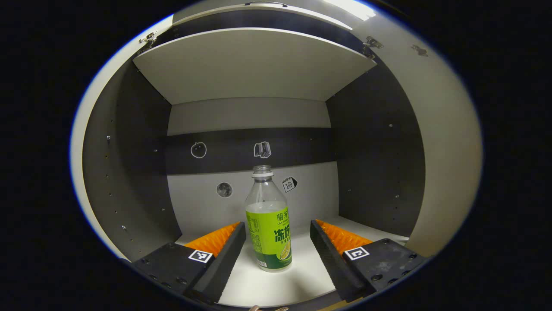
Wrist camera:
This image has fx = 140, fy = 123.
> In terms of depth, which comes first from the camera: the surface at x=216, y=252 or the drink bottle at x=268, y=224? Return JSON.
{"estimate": "surface at x=216, y=252"}
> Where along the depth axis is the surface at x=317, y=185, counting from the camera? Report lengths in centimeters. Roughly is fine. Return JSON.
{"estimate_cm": 38}
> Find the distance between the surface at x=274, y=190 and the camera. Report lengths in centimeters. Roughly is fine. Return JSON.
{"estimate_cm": 18}
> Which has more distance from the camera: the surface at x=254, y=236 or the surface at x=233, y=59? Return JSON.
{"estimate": "surface at x=233, y=59"}
